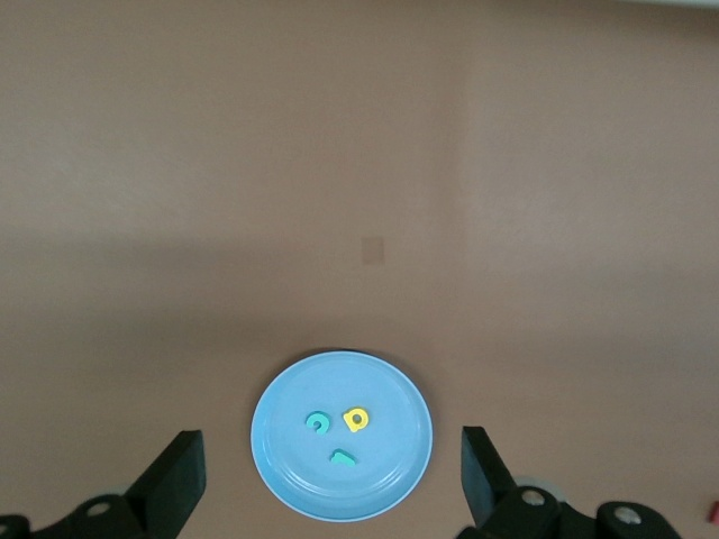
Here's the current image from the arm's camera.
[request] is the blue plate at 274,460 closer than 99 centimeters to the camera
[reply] Yes
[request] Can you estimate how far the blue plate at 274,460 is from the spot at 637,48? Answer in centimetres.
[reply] 60.1
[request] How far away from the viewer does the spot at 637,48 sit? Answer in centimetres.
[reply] 46.0
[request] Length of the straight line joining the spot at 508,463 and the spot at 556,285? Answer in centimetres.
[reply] 21.9
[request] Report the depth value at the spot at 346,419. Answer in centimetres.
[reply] 49.6
